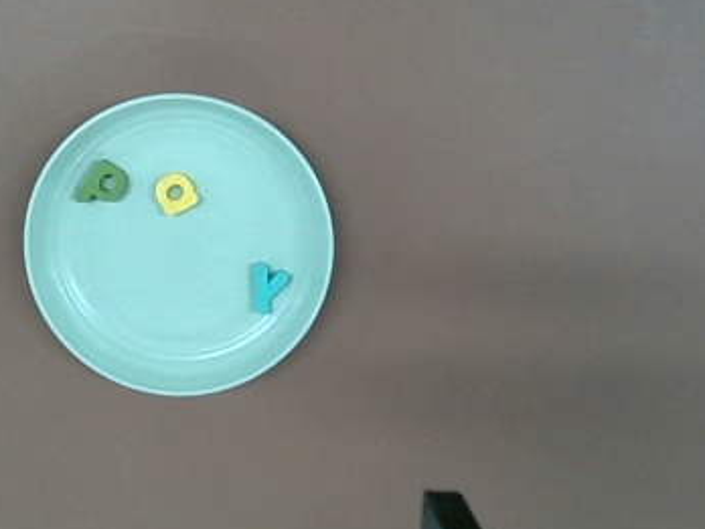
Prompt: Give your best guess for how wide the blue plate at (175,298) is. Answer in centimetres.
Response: 19.9 centimetres

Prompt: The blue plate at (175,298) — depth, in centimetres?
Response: 53.4 centimetres

